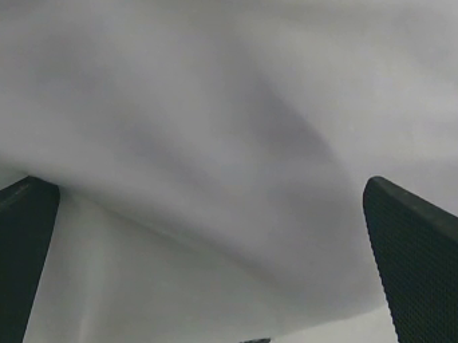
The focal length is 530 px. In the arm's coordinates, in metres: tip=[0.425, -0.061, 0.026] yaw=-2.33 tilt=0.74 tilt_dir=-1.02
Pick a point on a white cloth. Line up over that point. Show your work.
White cloth: pixel (252, 16)
Where the gripper would land: (202, 184)
Offset right in the picture ~ 0.015 m
Offset up in the picture ~ 0.048 m
Picture right, in the arm's axes = (cos(yaw), sin(yaw)) = (cos(-2.33), sin(-2.33)) = (-0.688, -0.725)
Picture up, in the arm's axes = (-sin(yaw), cos(yaw)) = (0.725, -0.688)
Move = offset right * picture right + offset up * picture up = 0.015 * (-0.688, -0.725) + 0.048 * (0.725, -0.688) = (0.024, -0.044) m
Goal = tip + move = (0.425, -0.061) + (0.024, -0.044) = (0.449, -0.105) m
Distance to move = sqrt(0.024**2 + (-0.044)**2) = 0.050 m
Already lined up (within 0.02 m)? 0.050 >= 0.02, so no
